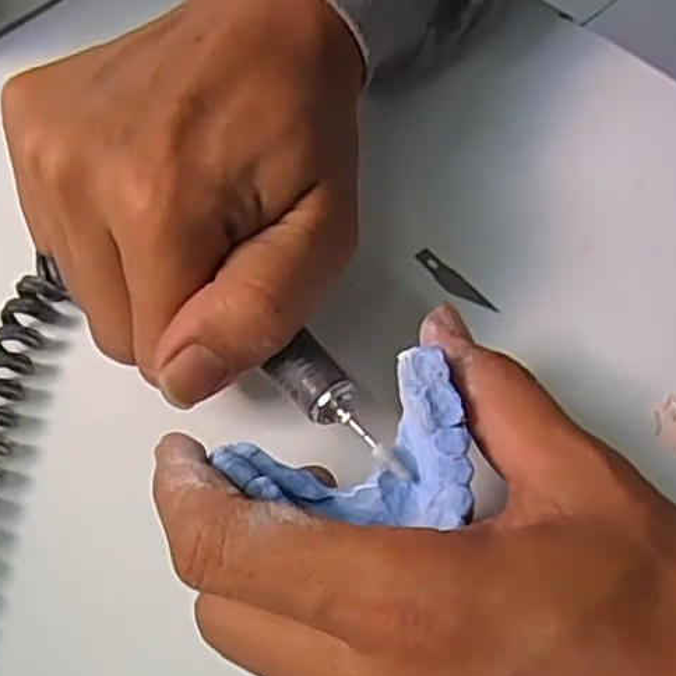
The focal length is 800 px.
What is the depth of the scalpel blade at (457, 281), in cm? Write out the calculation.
Edge pixels: (421, 249), (494, 313)
Physical size: about 3.4 cm
Apparent size = sqrt((494 - 421)^2 + (313 - 249)^2) = 97 px
Distance from the camera = focal length * physical size / apparent size = 800 * 3.4 / 97 = 28.0 cm
